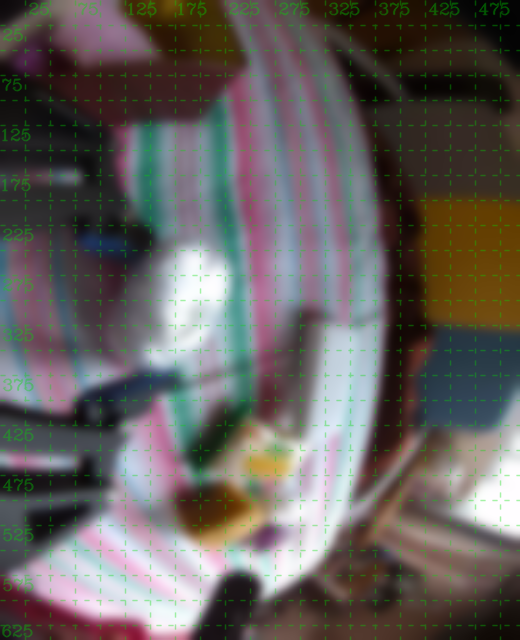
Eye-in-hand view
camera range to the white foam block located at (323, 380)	167mm.
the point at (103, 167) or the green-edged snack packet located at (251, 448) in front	The point at (103, 167).
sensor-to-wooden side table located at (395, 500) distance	600mm.
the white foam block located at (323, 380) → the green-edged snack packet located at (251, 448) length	70mm.
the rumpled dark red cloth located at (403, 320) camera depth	469mm.
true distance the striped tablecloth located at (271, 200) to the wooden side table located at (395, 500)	1065mm.
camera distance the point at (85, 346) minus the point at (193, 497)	-50mm.
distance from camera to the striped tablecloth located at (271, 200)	153mm.
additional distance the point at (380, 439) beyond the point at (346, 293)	121mm.
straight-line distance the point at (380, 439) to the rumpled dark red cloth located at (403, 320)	278mm.
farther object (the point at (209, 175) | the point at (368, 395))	The point at (368, 395).
